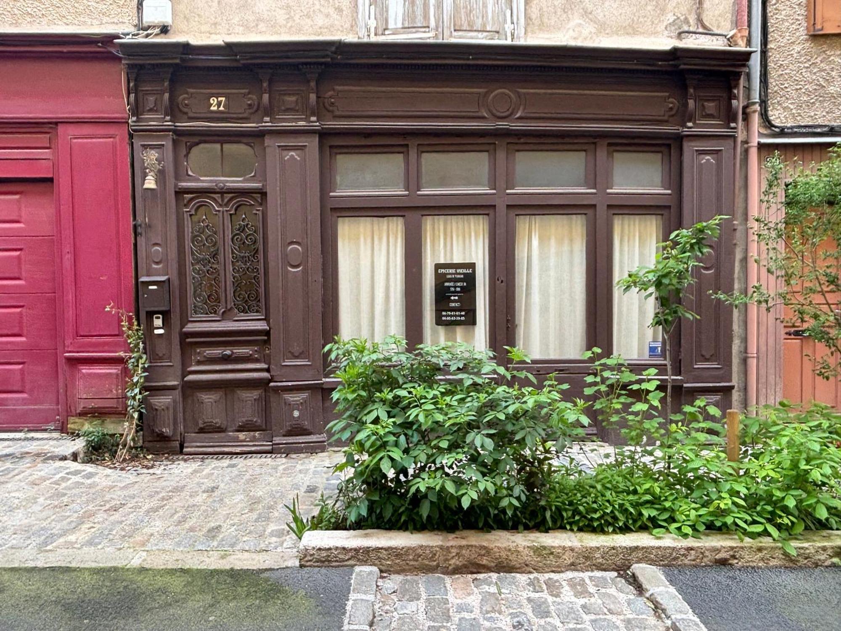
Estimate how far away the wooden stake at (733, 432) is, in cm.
403.9
